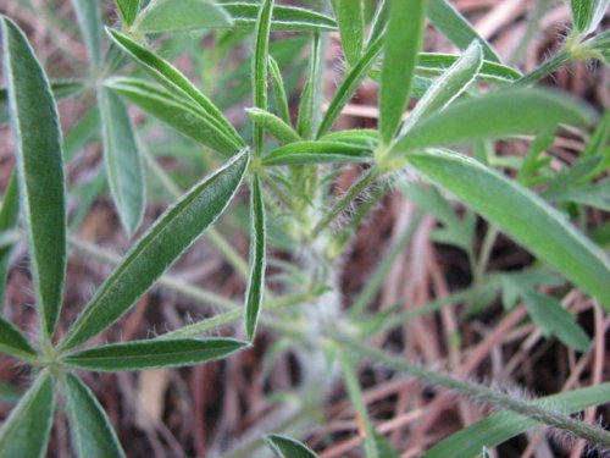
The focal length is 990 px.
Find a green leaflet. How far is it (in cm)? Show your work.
Location: (494, 119)
Endpoints: (394, 143), (584, 106)
Span in the image = √((584 - 394)² + (143 - 106)²) = 194 px
True span ≈ 3.5 cm
Distance from the camera = focal length × true span / span in the image = 990 × 3.5 / 194 = 17.9 cm
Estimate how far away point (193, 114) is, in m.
0.22
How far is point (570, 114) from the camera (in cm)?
17.2
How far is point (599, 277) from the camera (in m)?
0.18
